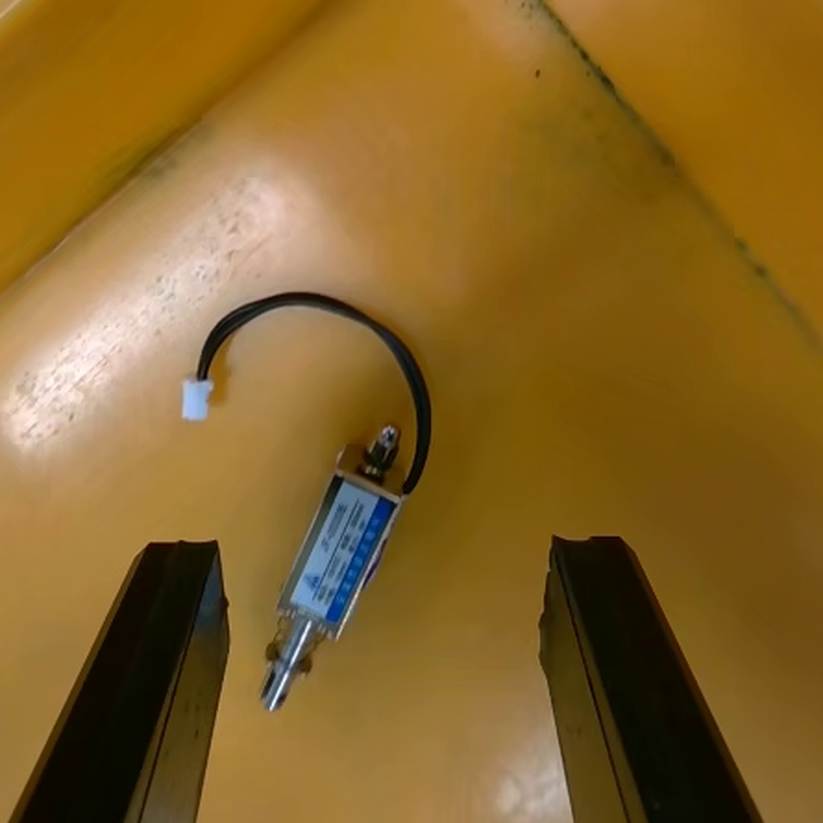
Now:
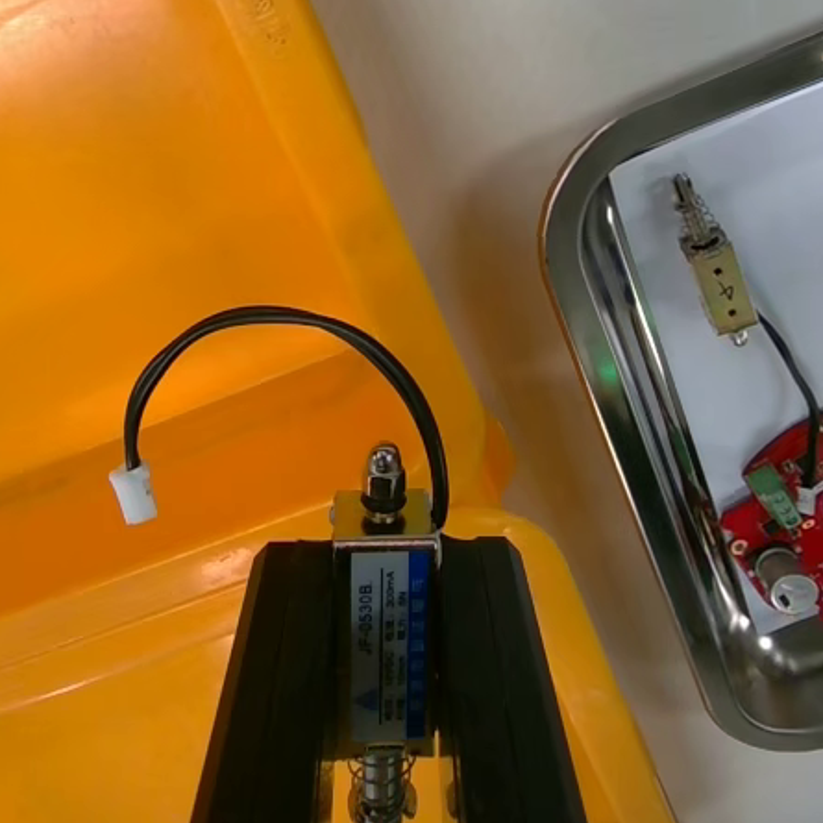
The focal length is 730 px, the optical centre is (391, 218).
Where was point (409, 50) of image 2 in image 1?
out of view
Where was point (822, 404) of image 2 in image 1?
out of view
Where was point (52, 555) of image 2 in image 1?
out of view
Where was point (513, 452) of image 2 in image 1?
out of view
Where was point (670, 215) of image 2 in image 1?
out of view
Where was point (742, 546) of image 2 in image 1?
out of view
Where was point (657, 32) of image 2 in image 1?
out of view
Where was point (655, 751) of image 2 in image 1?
out of view
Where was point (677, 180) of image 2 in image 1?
out of view
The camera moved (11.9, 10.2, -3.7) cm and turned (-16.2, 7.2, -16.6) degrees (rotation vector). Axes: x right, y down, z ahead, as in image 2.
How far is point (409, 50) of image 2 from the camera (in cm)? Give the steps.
Same point in image 1: out of view, so can't triangulate
Depth ≈ 21.3 cm
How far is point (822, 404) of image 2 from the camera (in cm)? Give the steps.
Same point in image 1: out of view, so can't triangulate
Depth ≈ 25.2 cm
